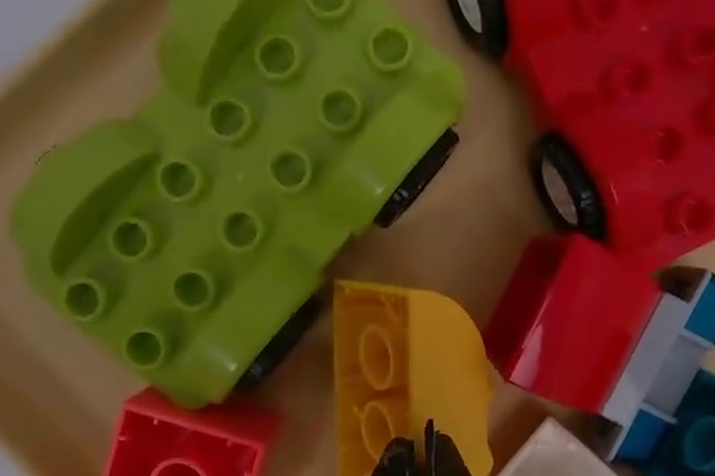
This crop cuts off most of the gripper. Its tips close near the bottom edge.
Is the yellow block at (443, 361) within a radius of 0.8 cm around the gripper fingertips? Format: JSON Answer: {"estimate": false}
